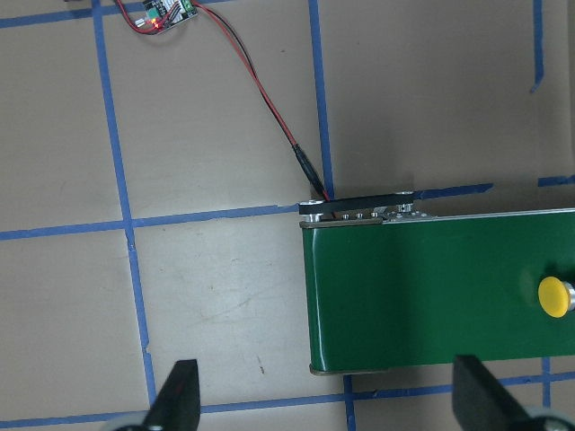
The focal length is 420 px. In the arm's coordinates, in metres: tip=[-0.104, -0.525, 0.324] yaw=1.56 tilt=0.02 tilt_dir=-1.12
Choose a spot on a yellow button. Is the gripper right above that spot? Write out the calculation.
Yellow button: at (553, 294)
Going straight down, the gripper lands at: (307, 244)
Offset right in the image ≈ 0.242 m
Offset up in the image ≈ -0.049 m
Image right, in the arm's axes = (cos(yaw), sin(yaw)) = (cos(1.56), sin(1.56)) = (0.011, 1.000)
Image up, in the arm's axes = (-sin(yaw), cos(yaw)) = (-1.000, 0.011)
Move = offset right × image right + offset up × image up = 0.242 × (0.011, 1.000) + (-0.049) × (-1.000, 0.011) = (0.052, 0.241) m
New position = tip + move = (-0.104, -0.525) + (0.052, 0.241) = (-0.052, -0.284) m
Distance to move = √(0.052² + 0.241²) = 0.247 m
Lined up (within 0.02 m)? 0.247 ≥ 0.02, so no
